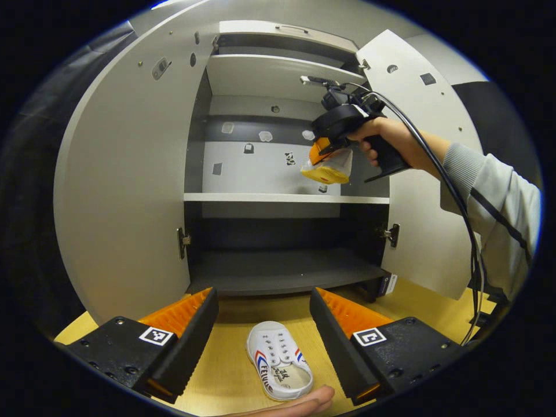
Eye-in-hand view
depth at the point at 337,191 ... 638 millimeters
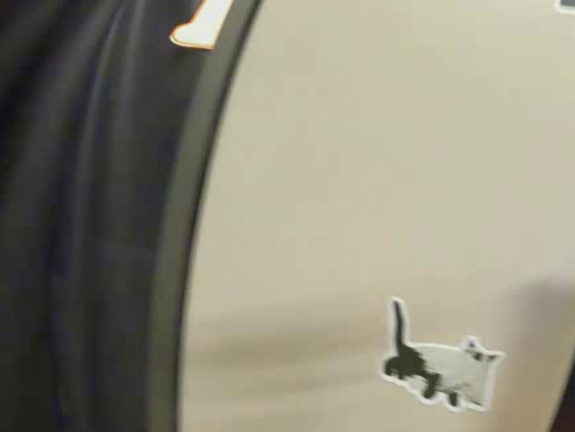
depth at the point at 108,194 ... 550 millimeters
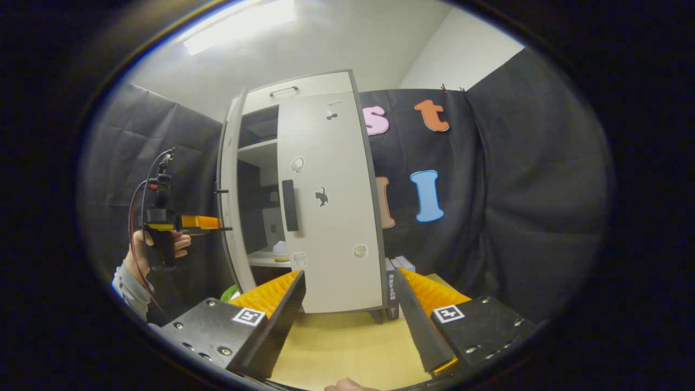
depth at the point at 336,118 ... 498 millimeters
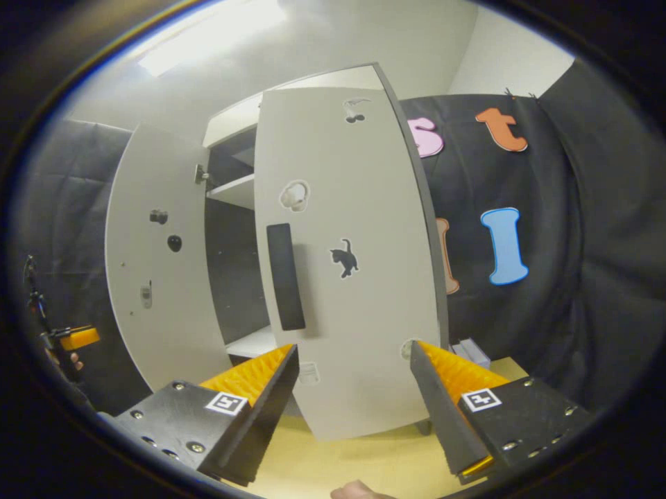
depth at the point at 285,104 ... 328 millimeters
